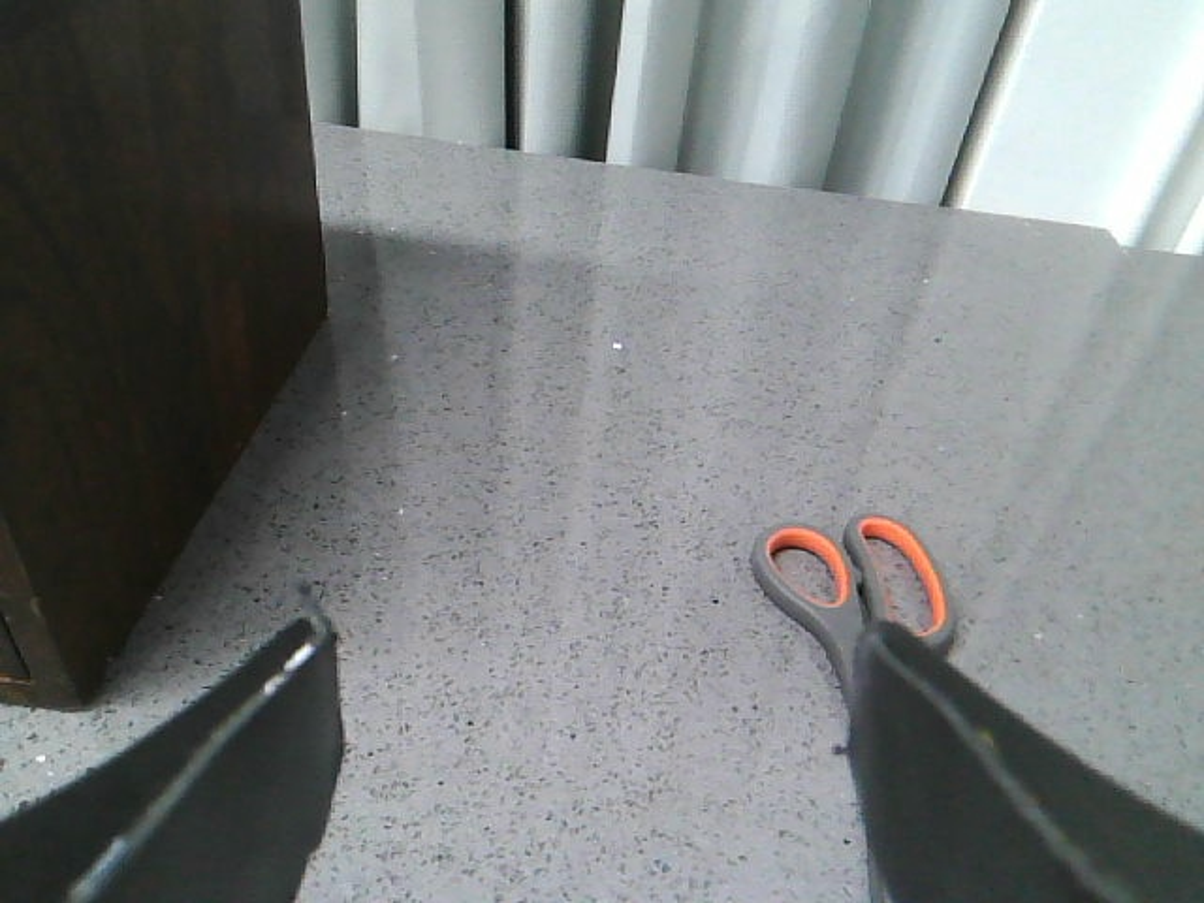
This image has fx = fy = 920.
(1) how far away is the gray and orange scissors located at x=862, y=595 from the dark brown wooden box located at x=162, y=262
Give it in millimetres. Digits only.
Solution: 285
